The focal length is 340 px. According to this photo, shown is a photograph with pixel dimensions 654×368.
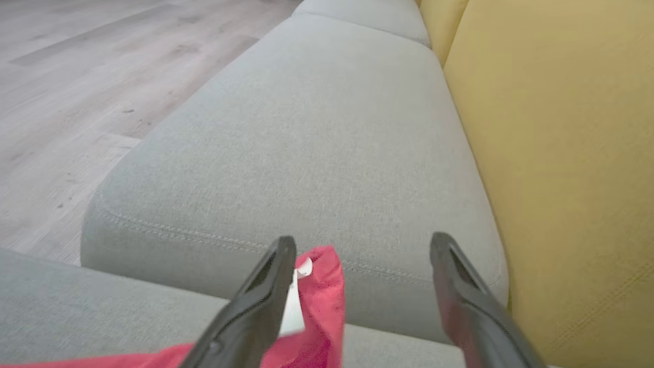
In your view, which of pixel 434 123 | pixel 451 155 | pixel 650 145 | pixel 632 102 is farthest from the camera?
pixel 434 123

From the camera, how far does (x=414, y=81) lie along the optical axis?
0.844 meters

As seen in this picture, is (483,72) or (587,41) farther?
(483,72)

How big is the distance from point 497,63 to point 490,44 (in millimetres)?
111

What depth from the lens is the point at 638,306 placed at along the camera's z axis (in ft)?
0.977

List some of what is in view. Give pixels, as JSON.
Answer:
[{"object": "white tag", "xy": [297, 315]}]

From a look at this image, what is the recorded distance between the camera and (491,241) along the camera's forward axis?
1.462 ft

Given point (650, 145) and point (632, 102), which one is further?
point (632, 102)

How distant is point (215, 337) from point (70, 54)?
72.36 inches

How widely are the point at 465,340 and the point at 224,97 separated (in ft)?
1.981

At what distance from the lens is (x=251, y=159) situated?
0.471 m

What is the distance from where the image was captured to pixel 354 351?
272 millimetres

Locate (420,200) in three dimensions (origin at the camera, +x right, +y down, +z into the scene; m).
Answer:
(0.129, 0.023, 0.464)

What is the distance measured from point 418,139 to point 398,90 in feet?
0.682

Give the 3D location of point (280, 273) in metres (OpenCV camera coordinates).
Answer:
(-0.013, 0.025, 0.095)

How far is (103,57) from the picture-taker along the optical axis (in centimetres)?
152.6

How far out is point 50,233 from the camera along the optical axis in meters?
0.773

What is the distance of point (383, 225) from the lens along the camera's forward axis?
41.9cm
